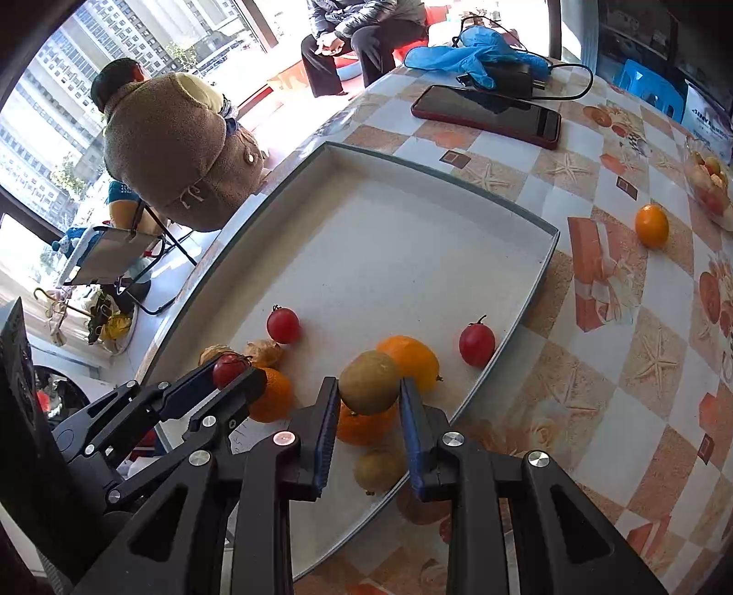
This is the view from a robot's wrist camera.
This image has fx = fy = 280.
Prompt: Suppose you trimmed away the left half of the picture. Would most of the red fruit at <477, 343> remain?
Response: yes

Prompt: If a robot that mixes up left and right were told to grab the one on the left in this view, which of the red fruit at <477, 343> or the tomato at <283, 325> would it grab?
Response: the red fruit

